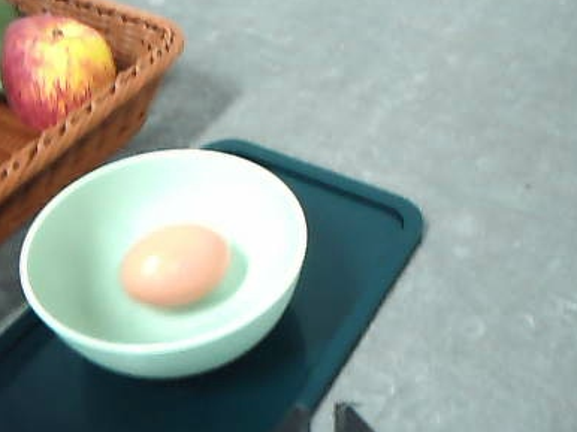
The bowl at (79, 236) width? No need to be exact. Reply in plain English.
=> About 13 centimeters.
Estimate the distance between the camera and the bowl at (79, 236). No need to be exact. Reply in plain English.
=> 35 centimeters, roughly.
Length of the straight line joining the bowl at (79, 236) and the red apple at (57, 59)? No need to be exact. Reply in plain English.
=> Best guess: 13 centimeters.
